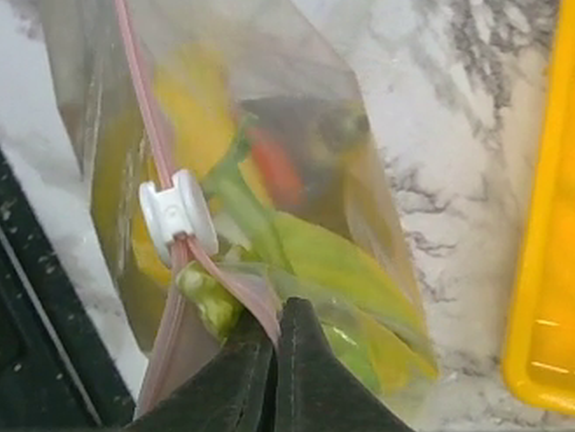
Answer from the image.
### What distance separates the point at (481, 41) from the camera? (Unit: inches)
Close to 17.4 inches.

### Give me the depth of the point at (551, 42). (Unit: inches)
About 17.2 inches.

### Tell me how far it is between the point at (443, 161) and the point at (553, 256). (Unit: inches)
Close to 3.5 inches.

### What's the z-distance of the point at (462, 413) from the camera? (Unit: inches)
Close to 15.7 inches.

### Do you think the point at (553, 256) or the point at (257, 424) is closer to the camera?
The nearer one is the point at (257, 424).

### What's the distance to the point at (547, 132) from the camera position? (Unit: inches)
Around 14.3 inches.

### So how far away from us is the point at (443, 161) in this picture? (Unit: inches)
Depth: 16.9 inches.

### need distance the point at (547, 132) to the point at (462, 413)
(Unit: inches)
About 6.7 inches, straight-line.

